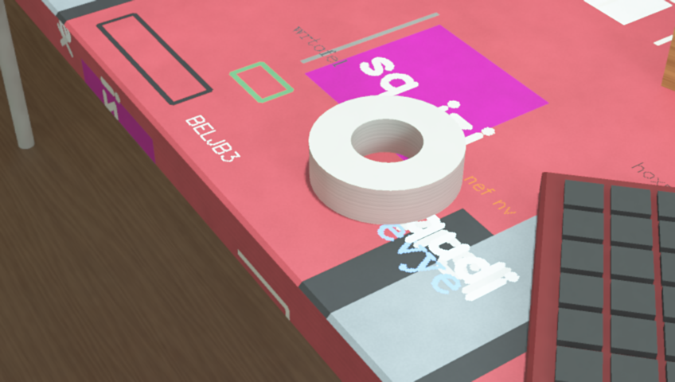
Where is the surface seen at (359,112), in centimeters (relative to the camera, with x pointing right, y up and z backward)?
(1.0, 3.5, -49.4)

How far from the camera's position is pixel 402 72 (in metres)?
0.553

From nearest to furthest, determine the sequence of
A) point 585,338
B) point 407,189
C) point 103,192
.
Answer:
1. point 585,338
2. point 407,189
3. point 103,192

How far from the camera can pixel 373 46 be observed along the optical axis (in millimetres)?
572

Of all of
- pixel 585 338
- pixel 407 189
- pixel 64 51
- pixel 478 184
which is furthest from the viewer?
pixel 64 51

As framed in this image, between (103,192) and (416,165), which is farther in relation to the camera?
(103,192)

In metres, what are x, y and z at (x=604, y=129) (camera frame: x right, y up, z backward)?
(0.126, 0.029, -0.517)

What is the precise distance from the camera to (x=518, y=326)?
0.419 metres

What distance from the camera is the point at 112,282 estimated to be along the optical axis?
171.6 cm

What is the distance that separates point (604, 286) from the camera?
41.7cm

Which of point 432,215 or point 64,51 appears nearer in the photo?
point 432,215

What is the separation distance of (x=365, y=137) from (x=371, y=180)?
0.042 m

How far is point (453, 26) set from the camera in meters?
0.587

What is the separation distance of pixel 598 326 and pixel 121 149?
165.9cm

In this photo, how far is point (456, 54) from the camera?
1.857 feet

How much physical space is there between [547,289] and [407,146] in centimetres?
11.0

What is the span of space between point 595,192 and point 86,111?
172.2cm

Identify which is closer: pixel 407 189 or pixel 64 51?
pixel 407 189

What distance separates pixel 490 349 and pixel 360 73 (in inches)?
7.49

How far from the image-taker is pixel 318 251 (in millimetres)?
452

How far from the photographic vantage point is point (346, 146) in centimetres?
47.4

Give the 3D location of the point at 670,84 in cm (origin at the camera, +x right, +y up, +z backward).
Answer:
(16.4, 5.2, -54.1)

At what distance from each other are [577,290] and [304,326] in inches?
4.38
